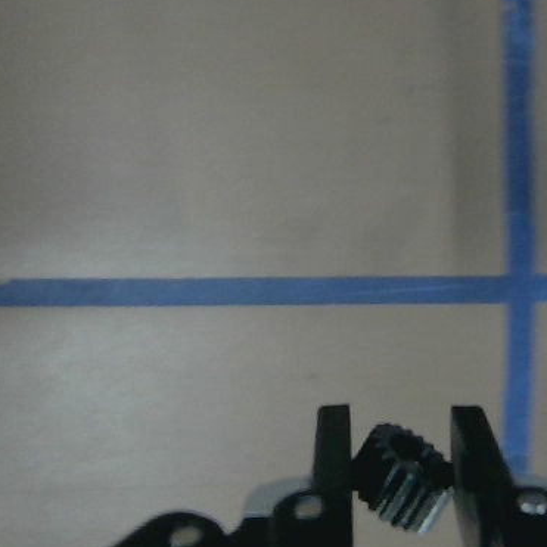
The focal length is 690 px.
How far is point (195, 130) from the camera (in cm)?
21.9
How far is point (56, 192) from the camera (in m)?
0.22
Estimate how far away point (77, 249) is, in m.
0.23
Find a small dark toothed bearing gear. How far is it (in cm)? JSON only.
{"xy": [403, 478], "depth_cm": 14.1}
